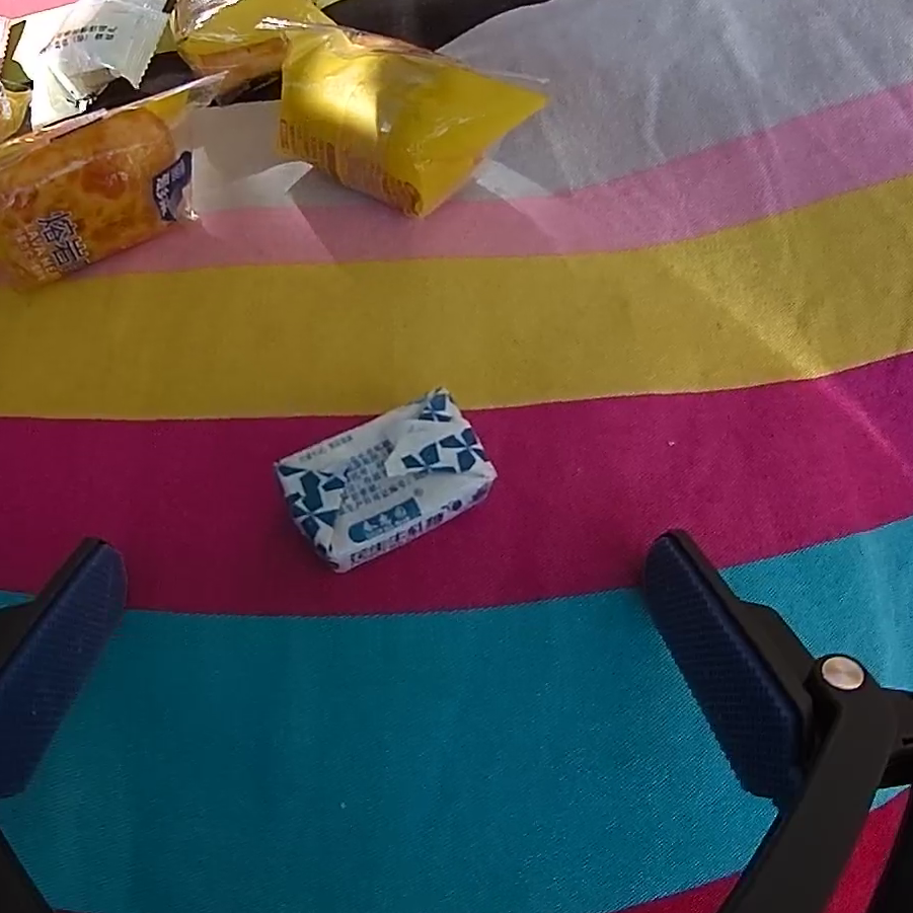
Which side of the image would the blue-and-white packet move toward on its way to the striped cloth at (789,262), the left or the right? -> right
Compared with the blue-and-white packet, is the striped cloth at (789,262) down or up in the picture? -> up
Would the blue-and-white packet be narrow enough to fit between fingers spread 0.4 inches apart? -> no
